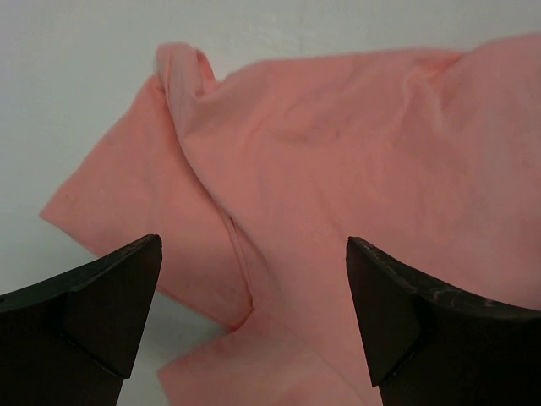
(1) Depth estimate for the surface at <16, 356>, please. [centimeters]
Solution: 6.5
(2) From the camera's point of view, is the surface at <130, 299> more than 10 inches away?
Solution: no
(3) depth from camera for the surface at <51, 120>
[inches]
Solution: 9.6
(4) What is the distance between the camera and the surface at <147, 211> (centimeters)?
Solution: 25.5
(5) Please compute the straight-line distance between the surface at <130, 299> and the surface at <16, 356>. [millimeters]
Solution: 53
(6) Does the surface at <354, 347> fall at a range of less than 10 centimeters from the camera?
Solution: no
